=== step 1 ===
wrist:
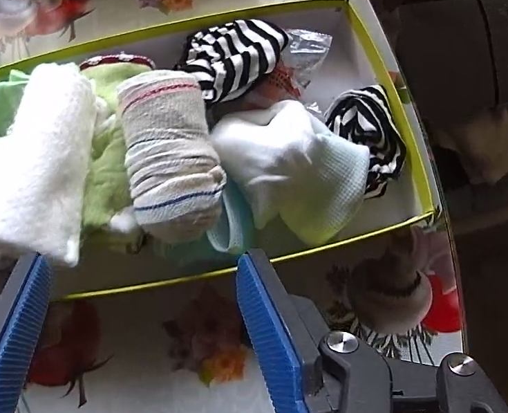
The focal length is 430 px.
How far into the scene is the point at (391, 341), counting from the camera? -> Approximately 0.242 m
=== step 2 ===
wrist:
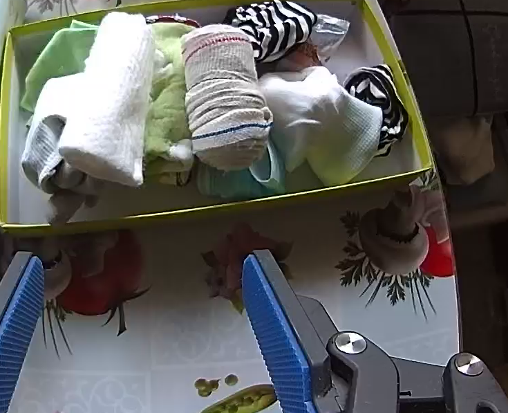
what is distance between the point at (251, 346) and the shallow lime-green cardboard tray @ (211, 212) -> Approximately 0.089 m
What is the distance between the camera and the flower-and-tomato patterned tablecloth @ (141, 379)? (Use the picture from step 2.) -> Approximately 0.241 m
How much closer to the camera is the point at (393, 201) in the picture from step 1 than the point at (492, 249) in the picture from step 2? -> 0.739 m
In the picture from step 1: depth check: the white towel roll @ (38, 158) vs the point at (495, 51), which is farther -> The point at (495, 51)
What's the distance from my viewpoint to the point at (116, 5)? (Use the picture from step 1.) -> Approximately 0.288 m
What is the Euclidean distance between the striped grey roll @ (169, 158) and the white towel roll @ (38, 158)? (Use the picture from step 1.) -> Approximately 0.063 m
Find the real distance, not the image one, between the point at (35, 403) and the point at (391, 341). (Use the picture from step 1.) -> Approximately 0.216 m
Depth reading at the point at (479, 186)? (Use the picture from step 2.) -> Approximately 0.675 m
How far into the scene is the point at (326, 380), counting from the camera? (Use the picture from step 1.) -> Approximately 0.082 m
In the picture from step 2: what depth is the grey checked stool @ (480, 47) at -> Approximately 0.565 m
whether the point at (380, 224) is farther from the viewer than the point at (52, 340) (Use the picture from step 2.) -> Yes
